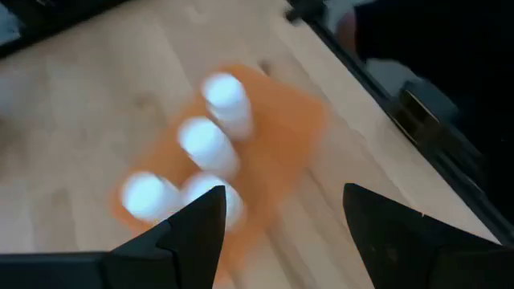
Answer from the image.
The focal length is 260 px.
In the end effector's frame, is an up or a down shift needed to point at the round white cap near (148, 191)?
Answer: down
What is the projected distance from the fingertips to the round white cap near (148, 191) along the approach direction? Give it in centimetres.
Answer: 9.0
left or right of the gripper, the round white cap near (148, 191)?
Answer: left
